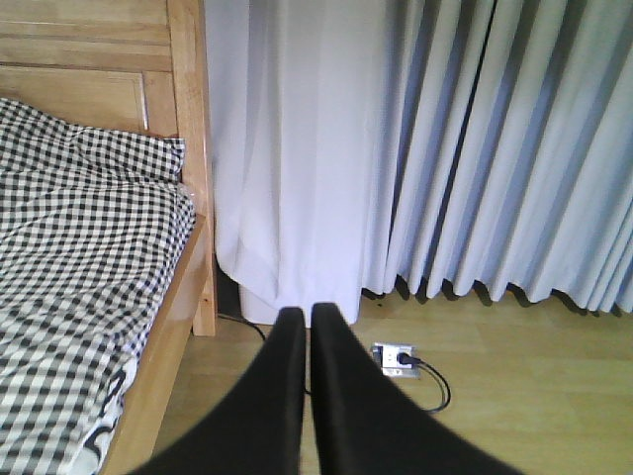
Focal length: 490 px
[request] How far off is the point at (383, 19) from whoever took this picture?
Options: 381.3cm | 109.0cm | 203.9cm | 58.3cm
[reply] 109.0cm
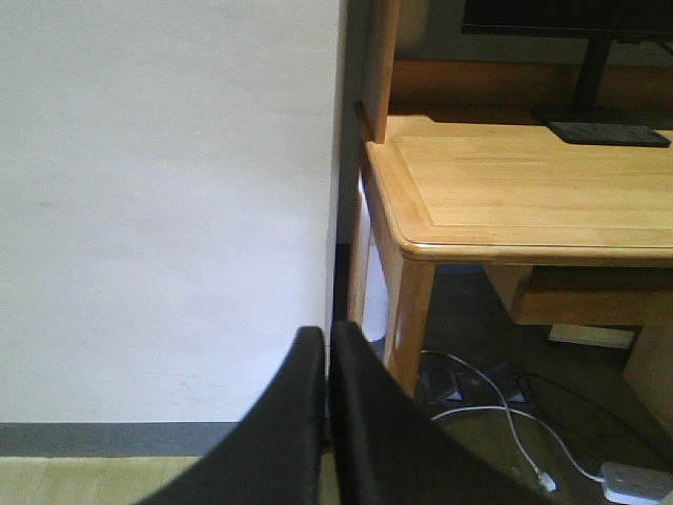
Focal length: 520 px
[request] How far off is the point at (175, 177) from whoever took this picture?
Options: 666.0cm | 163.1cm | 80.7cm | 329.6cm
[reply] 80.7cm
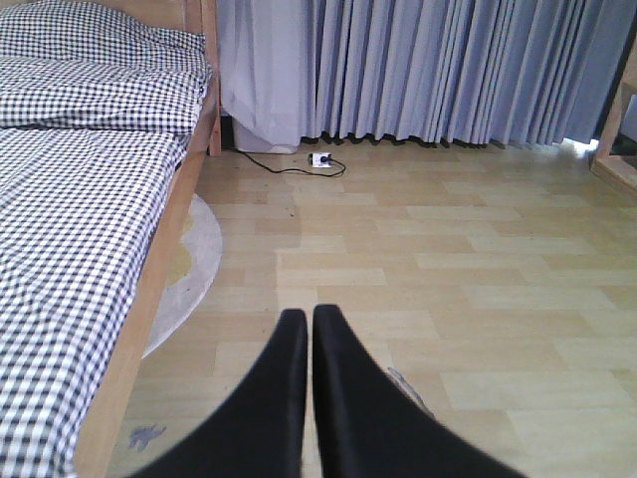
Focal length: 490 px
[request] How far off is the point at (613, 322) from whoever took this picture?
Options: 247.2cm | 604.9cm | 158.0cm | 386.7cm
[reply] 158.0cm
